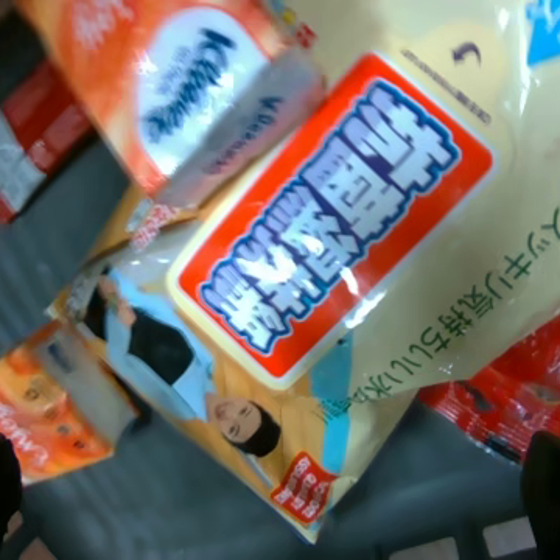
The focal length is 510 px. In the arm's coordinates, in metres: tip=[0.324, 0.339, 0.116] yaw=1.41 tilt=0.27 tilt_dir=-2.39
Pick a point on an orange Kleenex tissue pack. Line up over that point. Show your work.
Orange Kleenex tissue pack: at (196, 83)
Going straight down, the gripper lands at: (305, 352)
Gap right in the picture ~ -0.022 m
Gap up in the picture ~ 0.069 m
Picture right, in the arm's axes = (cos(yaw), sin(yaw)) = (cos(1.41), sin(1.41)) = (0.160, 0.987)
Picture up, in the arm's axes = (-sin(yaw), cos(yaw)) = (-0.987, 0.160)
Move = gap right * picture right + gap up * picture up = -0.022 * (0.160, 0.987) + 0.069 * (-0.987, 0.160) = (-0.072, -0.011) m
Target = tip + move = (0.324, 0.339) + (-0.072, -0.011) = (0.252, 0.328) m
Distance to move = sqrt((-0.072)**2 + (-0.011)**2) = 0.073 m
Lined up to begin with (within 0.02 m)? 0.073 >= 0.02, so no
